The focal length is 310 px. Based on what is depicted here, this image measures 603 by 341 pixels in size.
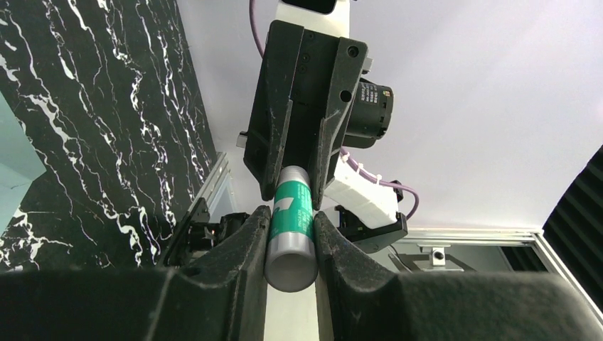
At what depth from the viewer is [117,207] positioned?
0.46 meters

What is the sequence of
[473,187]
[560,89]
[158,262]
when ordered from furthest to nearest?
[473,187], [560,89], [158,262]

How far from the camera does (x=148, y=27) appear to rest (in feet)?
1.76

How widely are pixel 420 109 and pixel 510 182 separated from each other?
0.35m

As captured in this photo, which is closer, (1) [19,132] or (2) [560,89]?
(1) [19,132]

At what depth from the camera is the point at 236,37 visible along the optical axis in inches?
27.28

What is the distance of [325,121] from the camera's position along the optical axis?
0.19m

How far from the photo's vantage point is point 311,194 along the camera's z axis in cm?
17.0

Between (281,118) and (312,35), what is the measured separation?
0.07 m

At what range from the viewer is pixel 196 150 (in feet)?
2.35

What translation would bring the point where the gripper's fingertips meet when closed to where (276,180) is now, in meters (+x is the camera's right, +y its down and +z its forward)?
(-0.008, -0.014, 0.017)

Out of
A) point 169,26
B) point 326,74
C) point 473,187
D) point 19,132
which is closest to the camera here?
point 326,74

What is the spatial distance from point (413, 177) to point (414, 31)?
0.39m

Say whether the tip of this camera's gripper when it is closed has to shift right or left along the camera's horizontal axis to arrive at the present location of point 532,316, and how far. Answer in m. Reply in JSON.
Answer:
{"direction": "right", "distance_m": 0.026}

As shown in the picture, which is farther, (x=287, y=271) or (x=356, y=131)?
(x=356, y=131)

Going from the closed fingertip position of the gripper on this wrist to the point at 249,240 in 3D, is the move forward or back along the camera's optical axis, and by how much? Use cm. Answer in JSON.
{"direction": "back", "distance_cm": 5.2}

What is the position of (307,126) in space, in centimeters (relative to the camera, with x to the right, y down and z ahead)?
(0.9, -3.5, 23.0)

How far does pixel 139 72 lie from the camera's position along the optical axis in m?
0.51

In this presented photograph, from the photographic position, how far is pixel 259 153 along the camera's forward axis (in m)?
0.22

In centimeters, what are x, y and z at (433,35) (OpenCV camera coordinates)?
(28.8, -28.8, 63.8)

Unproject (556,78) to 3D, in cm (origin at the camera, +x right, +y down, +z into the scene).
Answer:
(56.2, -20.5, 65.4)

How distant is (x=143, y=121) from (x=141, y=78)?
7.2cm

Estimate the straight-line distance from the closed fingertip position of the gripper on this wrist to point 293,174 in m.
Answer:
0.03

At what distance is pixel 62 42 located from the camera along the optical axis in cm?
36.4

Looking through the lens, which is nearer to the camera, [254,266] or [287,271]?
[254,266]

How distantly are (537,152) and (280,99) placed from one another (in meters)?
0.84

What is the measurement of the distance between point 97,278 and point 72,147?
43.1 cm
